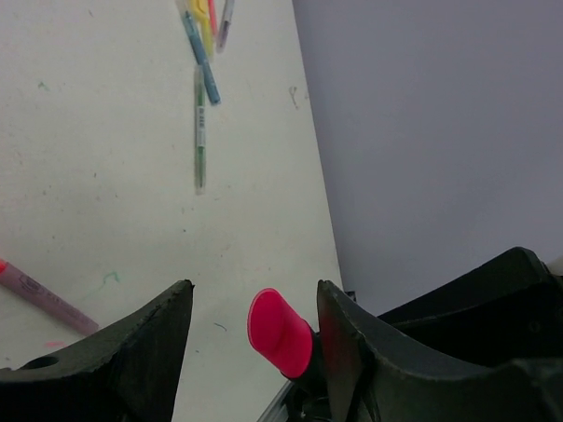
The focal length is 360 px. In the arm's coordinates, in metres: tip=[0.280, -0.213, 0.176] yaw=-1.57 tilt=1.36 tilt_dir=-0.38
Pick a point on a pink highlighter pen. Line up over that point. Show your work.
Pink highlighter pen: pixel (15, 279)
Going straight down, the gripper lands at: (33, 303)
Error right in the image ≈ -0.015 m
Error up in the image ≈ 0.013 m
Image right, in the arm's axes = (cos(yaw), sin(yaw)) = (cos(-1.57), sin(-1.57)) = (0.001, -1.000)
Image up, in the arm's axes = (-sin(yaw), cos(yaw)) = (1.000, 0.001)
Move = error right × image right + error up × image up = -0.015 × (0.001, -1.000) + 0.013 × (1.000, 0.001) = (0.013, 0.015) m
Goal = tip + move = (0.280, -0.213) + (0.013, 0.015) = (0.293, -0.198) m
Distance to move = √(0.013² + 0.015²) = 0.01985 m
Lined up already (within 0.02 m)? 0.01985 < 0.02, so yes
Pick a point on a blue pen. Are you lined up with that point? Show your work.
Blue pen: pixel (186, 18)
Going straight down, the gripper lands at: (33, 303)
Error right in the image ≈ 0.102 m
Error up in the image ≈ 0.326 m
Image right, in the arm's axes = (cos(yaw), sin(yaw)) = (cos(-1.57), sin(-1.57)) = (0.001, -1.000)
Image up, in the arm's axes = (-sin(yaw), cos(yaw)) = (1.000, 0.001)
Move = error right × image right + error up × image up = 0.102 × (0.001, -1.000) + 0.326 × (1.000, 0.001) = (0.326, -0.102) m
Goal = tip + move = (0.280, -0.213) + (0.326, -0.102) = (0.606, -0.315) m
Distance to move = √(0.326² + (-0.102)²) = 0.342 m
Lined up (within 0.02 m)? 0.342 ≥ 0.02, so no
